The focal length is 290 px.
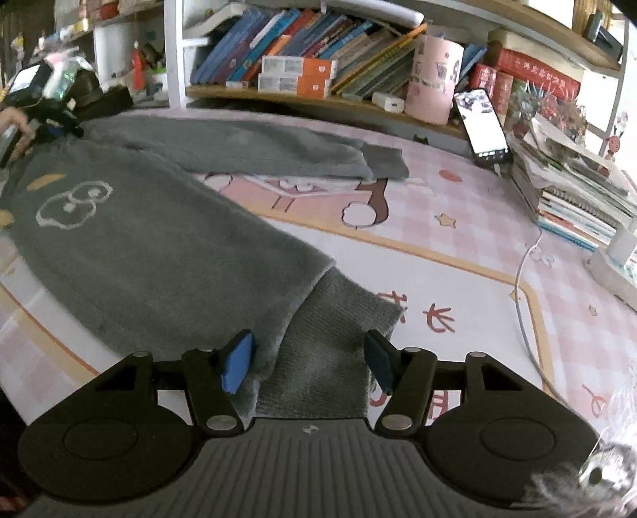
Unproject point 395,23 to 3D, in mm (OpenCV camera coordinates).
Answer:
(164, -449, 400)

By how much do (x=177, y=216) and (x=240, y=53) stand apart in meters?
0.553

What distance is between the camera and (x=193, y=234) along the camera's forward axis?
0.672ft

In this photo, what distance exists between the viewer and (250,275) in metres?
0.183

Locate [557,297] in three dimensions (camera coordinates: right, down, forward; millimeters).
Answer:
(246, 32, 214)

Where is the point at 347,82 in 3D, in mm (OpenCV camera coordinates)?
(81, -371, 520)

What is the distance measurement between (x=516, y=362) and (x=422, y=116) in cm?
44.2

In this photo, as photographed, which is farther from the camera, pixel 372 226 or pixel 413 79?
pixel 413 79

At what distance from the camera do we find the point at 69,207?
24.4cm

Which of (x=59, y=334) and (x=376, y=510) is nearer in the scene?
(x=376, y=510)

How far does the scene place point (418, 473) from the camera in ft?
0.135

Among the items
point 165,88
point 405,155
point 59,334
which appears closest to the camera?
point 59,334

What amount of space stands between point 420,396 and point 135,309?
0.154 metres

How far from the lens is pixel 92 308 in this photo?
0.148m

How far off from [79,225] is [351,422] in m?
0.291

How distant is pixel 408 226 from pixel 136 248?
23.6 centimetres

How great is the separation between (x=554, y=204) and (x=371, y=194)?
256 mm

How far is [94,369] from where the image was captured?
14.2 cm

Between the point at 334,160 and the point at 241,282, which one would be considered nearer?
the point at 241,282

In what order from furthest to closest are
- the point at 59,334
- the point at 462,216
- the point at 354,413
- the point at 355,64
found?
the point at 355,64
the point at 462,216
the point at 59,334
the point at 354,413

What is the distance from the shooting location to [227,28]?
510 mm

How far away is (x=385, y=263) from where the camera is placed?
0.760 ft

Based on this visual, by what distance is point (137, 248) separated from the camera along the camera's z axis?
0.185 metres
